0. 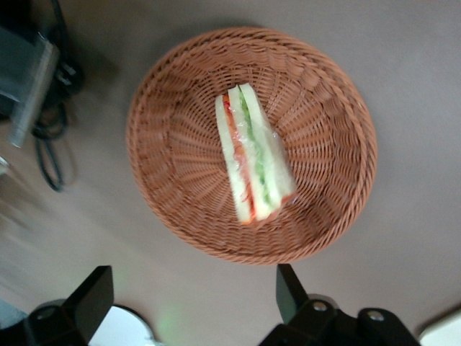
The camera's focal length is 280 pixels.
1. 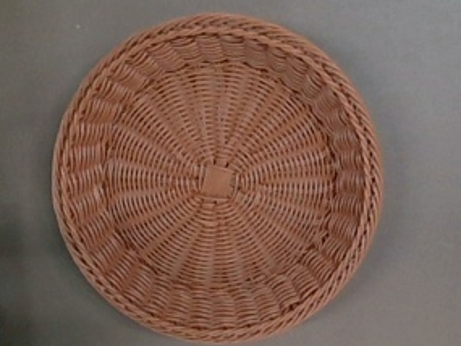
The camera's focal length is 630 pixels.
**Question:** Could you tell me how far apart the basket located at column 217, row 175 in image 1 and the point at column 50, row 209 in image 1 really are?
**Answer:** 0.169m

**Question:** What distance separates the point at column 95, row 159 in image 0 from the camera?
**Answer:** 0.438m

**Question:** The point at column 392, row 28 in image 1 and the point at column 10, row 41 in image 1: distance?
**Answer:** 0.350m

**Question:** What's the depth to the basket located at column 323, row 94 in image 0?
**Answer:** 0.295m

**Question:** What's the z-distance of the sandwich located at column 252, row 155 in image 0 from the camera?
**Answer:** 0.275m

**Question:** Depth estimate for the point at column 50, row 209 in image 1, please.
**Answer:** 0.618m

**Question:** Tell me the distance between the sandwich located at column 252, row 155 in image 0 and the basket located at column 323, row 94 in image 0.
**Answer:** 0.104m

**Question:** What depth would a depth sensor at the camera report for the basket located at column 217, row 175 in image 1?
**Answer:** 0.595m

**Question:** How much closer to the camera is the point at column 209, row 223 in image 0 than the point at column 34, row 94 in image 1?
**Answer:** 0.200m

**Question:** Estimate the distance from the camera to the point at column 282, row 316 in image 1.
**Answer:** 0.572m

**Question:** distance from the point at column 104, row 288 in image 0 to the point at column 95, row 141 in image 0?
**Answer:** 0.340m

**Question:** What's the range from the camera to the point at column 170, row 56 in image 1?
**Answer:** 0.565m

